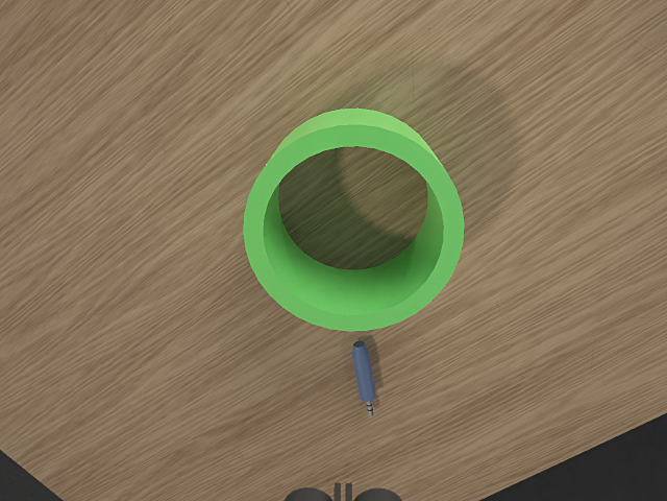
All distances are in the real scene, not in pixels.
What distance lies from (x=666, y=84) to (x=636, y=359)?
0.150m

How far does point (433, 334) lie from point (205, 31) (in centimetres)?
19.4

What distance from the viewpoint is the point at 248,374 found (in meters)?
0.301

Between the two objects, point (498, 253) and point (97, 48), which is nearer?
point (97, 48)

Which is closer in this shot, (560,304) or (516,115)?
(516,115)

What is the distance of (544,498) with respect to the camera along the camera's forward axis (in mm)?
632

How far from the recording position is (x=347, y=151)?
0.248m

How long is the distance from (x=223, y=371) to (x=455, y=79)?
0.671 ft

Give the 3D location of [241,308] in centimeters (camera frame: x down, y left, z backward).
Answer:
(3.2, 5.2, -28.4)

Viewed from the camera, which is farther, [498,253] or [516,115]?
[498,253]

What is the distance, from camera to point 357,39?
228 mm

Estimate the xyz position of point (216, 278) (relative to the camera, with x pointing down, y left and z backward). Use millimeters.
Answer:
(15, 64, -277)

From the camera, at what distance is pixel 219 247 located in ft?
0.886

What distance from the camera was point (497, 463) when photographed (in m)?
0.322

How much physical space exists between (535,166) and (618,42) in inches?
2.46

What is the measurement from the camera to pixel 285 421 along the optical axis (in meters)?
0.314

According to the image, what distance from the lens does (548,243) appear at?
10.34 inches
